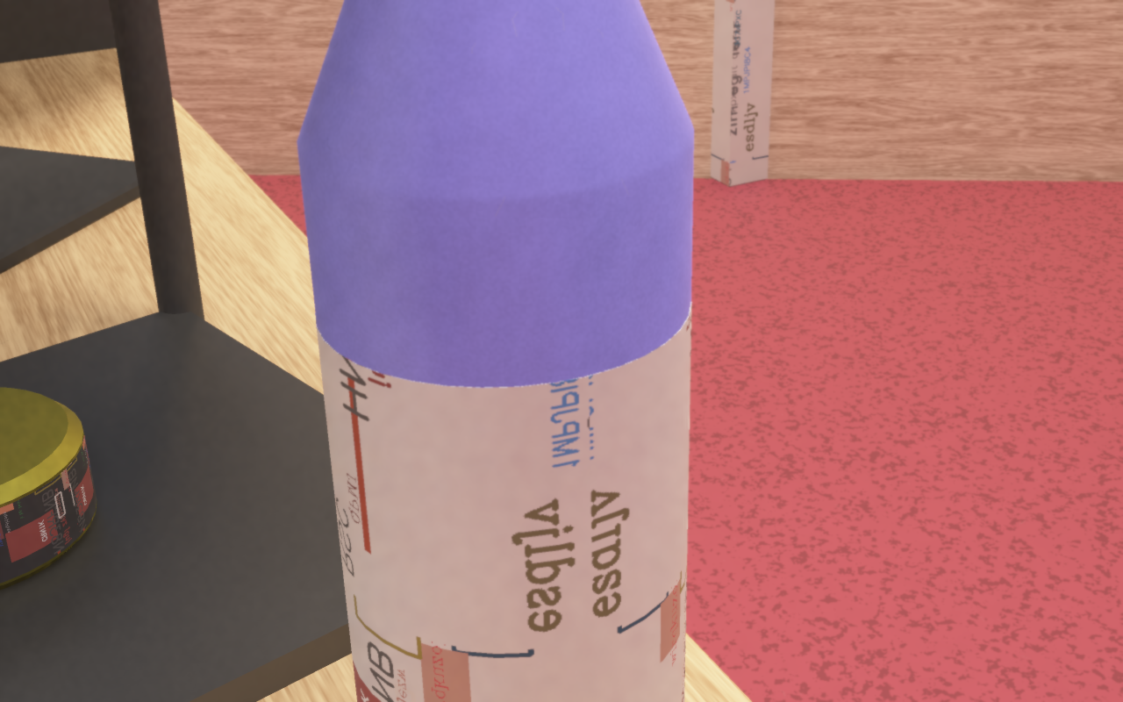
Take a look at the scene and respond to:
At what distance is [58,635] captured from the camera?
425 mm

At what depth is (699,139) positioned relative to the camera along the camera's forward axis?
2763 millimetres

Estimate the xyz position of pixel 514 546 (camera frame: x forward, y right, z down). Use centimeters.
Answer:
(27.5, -0.9, 3.7)

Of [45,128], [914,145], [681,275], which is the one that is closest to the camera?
[681,275]

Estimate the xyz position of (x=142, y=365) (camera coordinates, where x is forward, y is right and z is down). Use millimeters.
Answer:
(585, -170, 6)

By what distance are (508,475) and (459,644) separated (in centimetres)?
4.1

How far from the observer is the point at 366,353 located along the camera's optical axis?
26.7 centimetres

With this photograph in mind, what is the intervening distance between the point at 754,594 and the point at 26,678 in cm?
123.7

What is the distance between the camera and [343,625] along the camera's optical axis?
1.400 ft

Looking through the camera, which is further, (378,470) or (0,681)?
(0,681)

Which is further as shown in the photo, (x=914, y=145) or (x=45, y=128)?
(x=914, y=145)

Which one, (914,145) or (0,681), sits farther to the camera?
(914,145)

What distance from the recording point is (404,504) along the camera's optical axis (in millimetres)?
277

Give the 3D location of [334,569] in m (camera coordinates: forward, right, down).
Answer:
(0.452, -0.071, 0.069)

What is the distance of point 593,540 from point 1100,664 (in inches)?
52.18

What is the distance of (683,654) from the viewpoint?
0.324 metres

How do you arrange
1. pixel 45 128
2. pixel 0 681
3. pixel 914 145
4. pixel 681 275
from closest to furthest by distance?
pixel 681 275 < pixel 0 681 < pixel 45 128 < pixel 914 145

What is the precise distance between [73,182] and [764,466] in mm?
1179

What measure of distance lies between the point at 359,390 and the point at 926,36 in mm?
2536

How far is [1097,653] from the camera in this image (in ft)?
4.837

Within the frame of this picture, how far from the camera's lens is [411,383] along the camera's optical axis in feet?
0.864

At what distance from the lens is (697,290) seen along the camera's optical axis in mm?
2319

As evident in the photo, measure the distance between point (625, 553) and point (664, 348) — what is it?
0.042m
